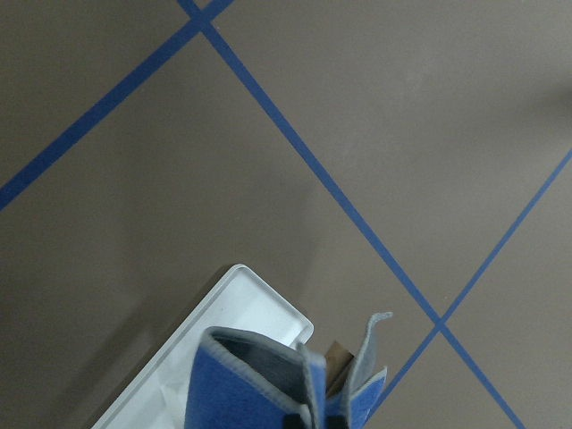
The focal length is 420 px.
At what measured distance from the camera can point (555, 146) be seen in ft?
1.698

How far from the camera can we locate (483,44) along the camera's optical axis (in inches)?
17.16

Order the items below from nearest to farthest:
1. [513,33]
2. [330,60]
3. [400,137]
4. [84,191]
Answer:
1. [84,191]
2. [330,60]
3. [400,137]
4. [513,33]

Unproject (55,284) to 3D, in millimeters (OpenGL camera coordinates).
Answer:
(-165, -48, -297)

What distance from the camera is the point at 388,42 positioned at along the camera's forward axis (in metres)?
0.384

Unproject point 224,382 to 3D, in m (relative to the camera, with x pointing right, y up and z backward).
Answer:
(-0.027, -0.073, -0.182)

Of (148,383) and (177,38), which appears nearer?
(177,38)

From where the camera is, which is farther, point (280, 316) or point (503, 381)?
point (503, 381)

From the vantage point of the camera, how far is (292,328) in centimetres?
39.2

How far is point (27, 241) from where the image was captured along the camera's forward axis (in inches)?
11.22

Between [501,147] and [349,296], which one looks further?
[501,147]

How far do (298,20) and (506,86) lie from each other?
0.861 ft

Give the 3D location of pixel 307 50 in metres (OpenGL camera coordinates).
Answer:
(0.017, 0.140, -0.351)

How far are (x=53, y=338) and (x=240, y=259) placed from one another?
15.1cm

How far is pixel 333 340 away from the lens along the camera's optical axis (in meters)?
0.418

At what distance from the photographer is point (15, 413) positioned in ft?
0.985

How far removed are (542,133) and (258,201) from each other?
37.4 centimetres

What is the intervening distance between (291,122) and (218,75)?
0.073 metres

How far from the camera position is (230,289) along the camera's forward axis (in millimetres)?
357

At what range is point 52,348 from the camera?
303 millimetres

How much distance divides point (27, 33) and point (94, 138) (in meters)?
0.075

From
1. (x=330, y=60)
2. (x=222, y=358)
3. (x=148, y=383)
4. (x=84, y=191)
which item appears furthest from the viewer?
(x=330, y=60)

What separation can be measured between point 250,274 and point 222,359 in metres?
0.178
